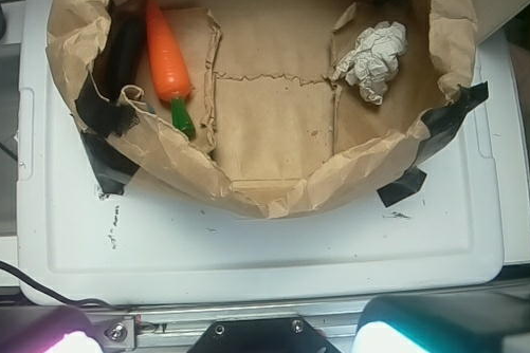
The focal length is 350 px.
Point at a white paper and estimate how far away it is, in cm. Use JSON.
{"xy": [370, 66], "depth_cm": 25.8}
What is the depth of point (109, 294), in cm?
28.6
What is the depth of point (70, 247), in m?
0.290
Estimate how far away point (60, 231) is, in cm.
29.1
